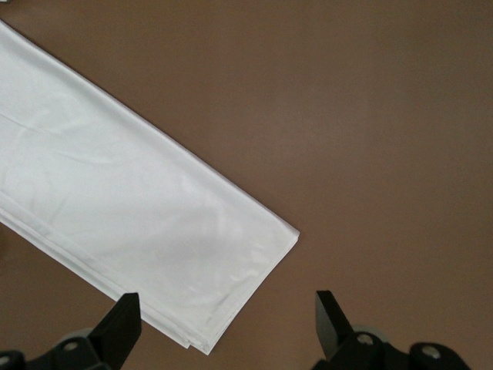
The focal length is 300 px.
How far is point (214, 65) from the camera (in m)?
0.616
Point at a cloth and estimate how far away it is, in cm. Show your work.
Position in the image: (115, 208)
Opposite edges: (59, 261), (152, 125)
Size in pixels = √((152 - 59)² + (261 - 125)²) = 165 px
Physical size ≈ 36.8 cm
Depth = focal length · physical size / size in pixels = 300 · 36.8 / 165 = 66.9 cm
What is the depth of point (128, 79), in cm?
62.2
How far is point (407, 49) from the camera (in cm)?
60.7
